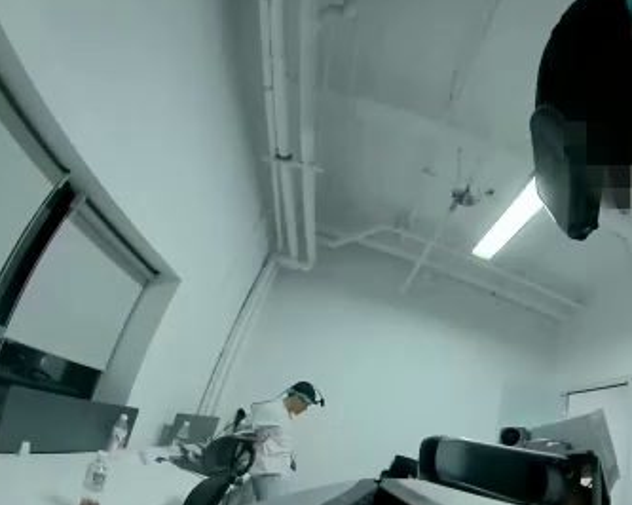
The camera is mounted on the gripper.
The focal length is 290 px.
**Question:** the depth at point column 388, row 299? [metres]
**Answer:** ~2.708 metres

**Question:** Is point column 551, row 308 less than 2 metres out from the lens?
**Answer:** no

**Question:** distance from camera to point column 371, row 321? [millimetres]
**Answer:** ~2582 millimetres

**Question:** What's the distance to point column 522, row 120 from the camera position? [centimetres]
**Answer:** ~159.4 centimetres

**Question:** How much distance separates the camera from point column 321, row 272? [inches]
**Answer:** ~112.5 inches

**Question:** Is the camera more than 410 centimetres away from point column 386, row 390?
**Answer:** no

